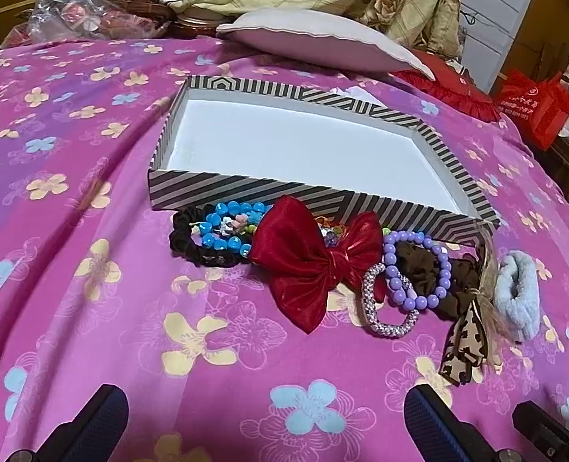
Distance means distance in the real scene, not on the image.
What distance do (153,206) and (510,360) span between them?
313mm

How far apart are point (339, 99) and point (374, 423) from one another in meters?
0.40

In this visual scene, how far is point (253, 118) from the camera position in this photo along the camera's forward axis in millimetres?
395

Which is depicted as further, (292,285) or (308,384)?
(292,285)

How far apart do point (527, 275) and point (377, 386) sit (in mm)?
168

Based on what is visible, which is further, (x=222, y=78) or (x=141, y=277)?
(x=222, y=78)

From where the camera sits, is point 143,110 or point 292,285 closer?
point 292,285

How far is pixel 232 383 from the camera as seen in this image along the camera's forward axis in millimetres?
161

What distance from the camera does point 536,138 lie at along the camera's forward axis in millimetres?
992

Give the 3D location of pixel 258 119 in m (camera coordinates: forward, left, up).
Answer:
(0.395, 0.030, 0.137)

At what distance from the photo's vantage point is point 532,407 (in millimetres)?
126

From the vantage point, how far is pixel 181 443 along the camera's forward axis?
13.1cm

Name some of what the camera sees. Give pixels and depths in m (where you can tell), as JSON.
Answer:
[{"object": "white pillow", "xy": [321, 39], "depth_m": 0.547}, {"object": "red bow", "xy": [311, 257], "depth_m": 0.207}, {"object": "silver bangle", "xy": [382, 312]}, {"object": "brown ribbon bow", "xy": [466, 339], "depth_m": 0.197}, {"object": "purple bead bracelet", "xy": [417, 268]}, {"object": "black scrunchie", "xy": [182, 238], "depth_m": 0.213}]

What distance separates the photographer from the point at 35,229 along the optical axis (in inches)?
8.41

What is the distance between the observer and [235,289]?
0.678 ft

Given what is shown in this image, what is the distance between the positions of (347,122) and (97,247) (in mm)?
366

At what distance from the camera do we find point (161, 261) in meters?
0.21

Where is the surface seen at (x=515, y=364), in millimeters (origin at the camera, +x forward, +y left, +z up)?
(209, -190, -97)
